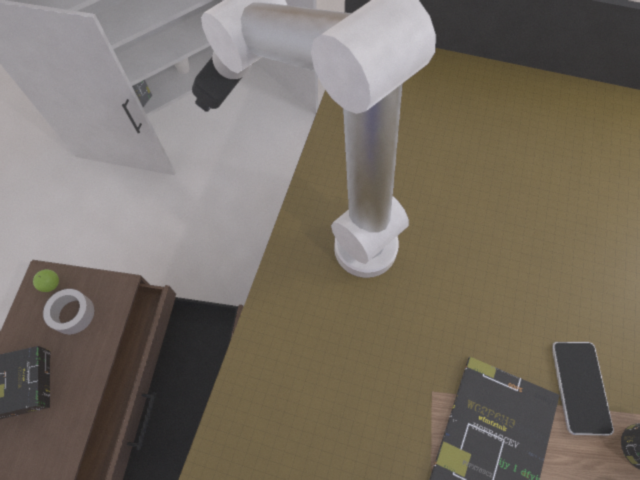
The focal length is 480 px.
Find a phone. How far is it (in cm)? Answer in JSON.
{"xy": [582, 389], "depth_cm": 83.3}
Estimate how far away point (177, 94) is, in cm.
214.9
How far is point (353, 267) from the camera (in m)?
0.91
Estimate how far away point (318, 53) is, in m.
0.53
